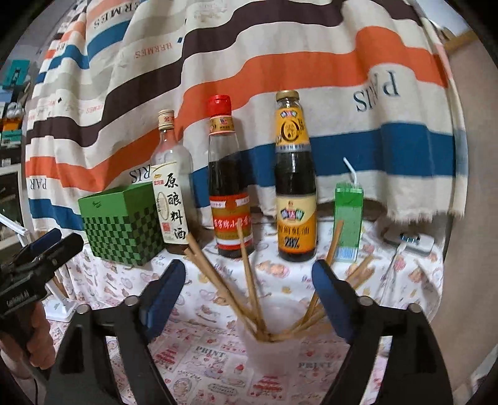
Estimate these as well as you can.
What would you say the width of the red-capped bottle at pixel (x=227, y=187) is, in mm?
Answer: 54
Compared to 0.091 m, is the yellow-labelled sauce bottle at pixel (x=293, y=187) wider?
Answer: no
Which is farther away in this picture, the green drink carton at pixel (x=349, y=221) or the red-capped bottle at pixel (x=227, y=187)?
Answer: red-capped bottle
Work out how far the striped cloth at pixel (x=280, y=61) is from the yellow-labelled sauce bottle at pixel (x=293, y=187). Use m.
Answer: 0.193
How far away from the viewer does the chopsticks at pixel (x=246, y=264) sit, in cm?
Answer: 24.3
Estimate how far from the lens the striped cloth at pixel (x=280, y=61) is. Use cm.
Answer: 22.0
